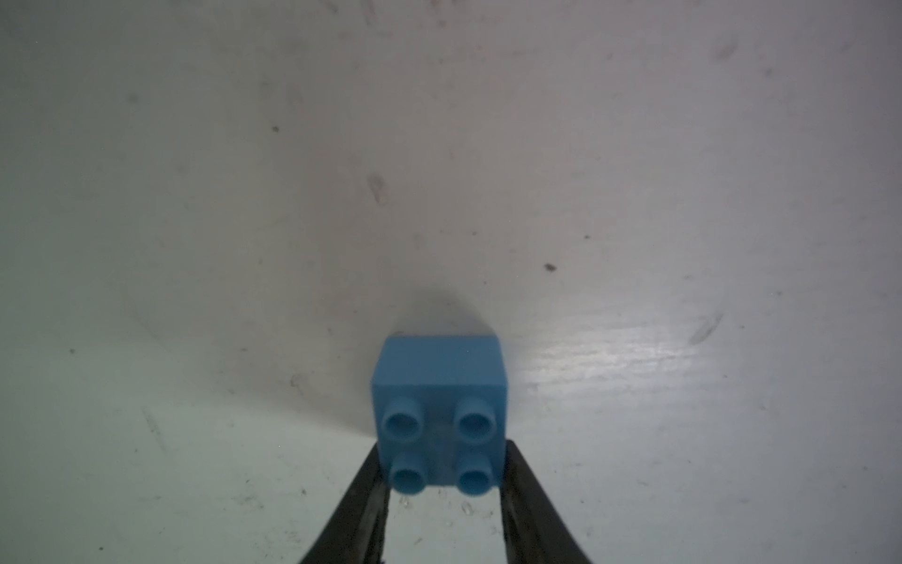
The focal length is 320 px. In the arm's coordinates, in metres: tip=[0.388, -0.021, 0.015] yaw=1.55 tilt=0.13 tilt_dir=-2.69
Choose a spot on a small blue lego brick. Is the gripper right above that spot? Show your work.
Small blue lego brick: at (439, 379)
Going straight down, the gripper lands at: (446, 456)
Gap right in the picture ≈ -0.001 m
Gap up in the picture ≈ 0.033 m
Picture right, in the arm's axes = (cos(yaw), sin(yaw)) = (cos(1.55), sin(1.55)) = (0.021, 1.000)
Picture up, in the arm's axes = (-sin(yaw), cos(yaw)) = (-1.000, 0.021)
Move = gap right * picture right + gap up * picture up = -0.001 * (0.021, 1.000) + 0.033 * (-1.000, 0.021) = (-0.033, 0.000) m
Target = tip + move = (0.388, -0.021) + (-0.033, 0.000) = (0.355, -0.021) m
Length of the move = sqrt((-0.033)^2 + 0.000^2) = 0.033 m
Lined up (within 0.02 m)? 0.033 >= 0.02, so no
